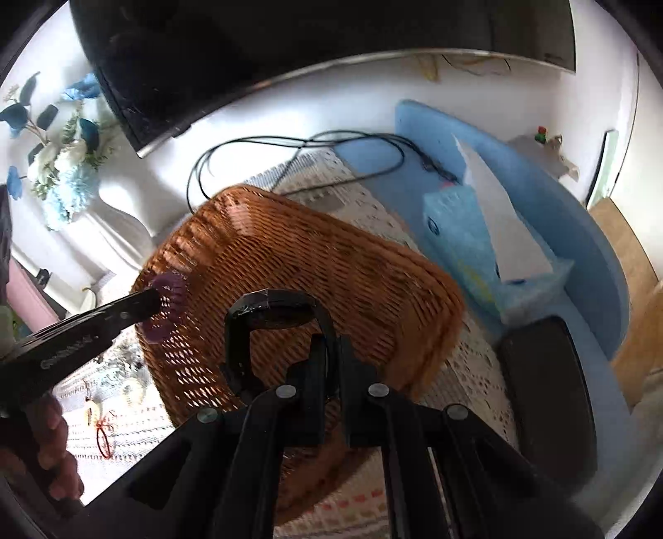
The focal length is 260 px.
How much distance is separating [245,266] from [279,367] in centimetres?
12.3

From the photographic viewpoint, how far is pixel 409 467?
4.6cm

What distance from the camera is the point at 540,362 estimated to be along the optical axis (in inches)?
5.60

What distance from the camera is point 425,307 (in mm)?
152

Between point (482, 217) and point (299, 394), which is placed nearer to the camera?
point (299, 394)

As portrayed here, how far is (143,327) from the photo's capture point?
0.149m

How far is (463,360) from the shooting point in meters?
0.172

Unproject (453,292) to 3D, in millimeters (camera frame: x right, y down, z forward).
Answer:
(72, 10, 137)

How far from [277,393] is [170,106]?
0.303m

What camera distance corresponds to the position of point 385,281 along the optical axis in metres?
0.176

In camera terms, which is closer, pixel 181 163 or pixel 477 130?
pixel 477 130

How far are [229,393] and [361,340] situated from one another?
4.61 inches

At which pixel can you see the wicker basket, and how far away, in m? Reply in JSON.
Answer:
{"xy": [290, 265], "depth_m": 0.251}

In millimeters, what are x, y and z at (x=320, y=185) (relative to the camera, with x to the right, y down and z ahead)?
(-14, -124, 336)

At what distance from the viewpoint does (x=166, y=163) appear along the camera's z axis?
32.5 centimetres

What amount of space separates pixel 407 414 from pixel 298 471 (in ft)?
0.341

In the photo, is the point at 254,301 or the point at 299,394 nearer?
the point at 299,394

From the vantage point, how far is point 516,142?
1.643 feet

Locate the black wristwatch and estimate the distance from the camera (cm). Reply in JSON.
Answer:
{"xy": [274, 309], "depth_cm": 12.2}
